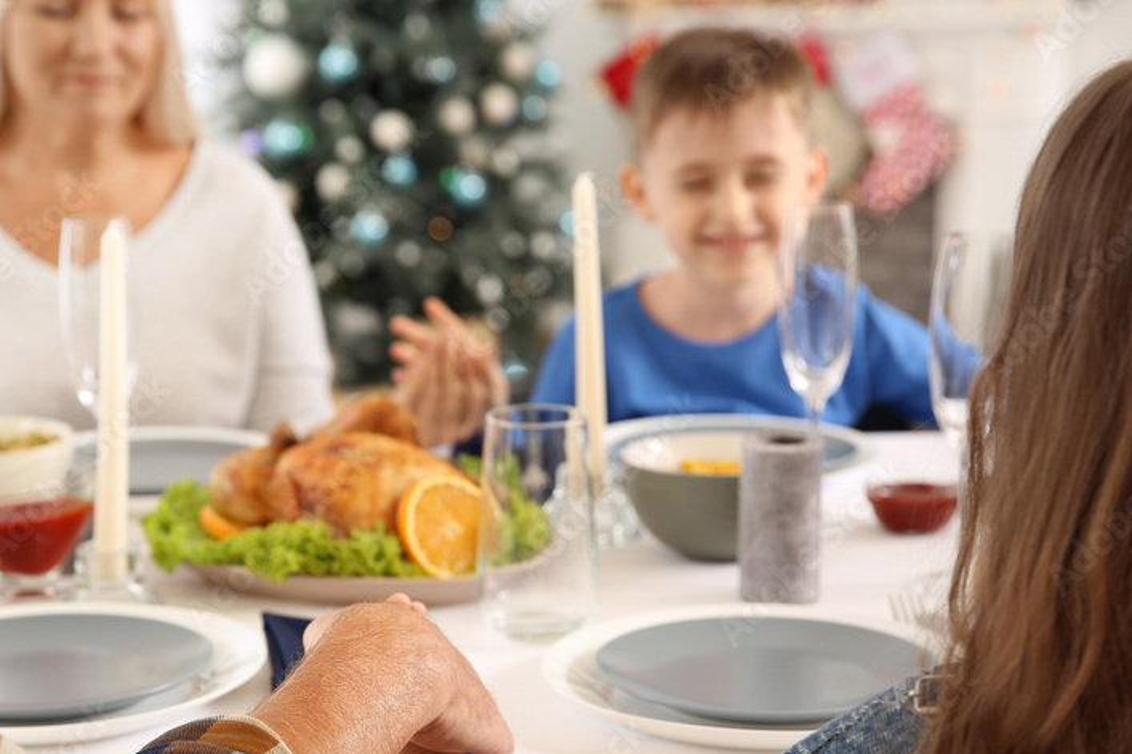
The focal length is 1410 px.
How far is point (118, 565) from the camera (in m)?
1.347
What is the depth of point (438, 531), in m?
1.325
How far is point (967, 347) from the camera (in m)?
1.400
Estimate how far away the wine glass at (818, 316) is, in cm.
143.2
